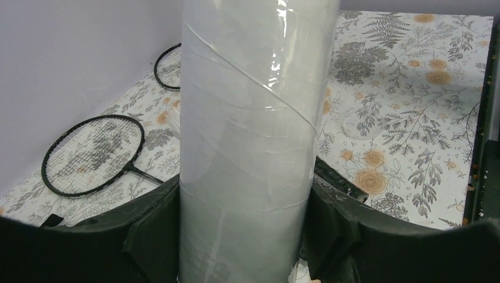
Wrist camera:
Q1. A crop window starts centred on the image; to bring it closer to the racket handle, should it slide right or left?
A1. Left.

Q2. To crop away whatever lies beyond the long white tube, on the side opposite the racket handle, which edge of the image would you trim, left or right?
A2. Right.

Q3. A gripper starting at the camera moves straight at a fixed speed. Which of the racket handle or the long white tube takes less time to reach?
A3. The long white tube.

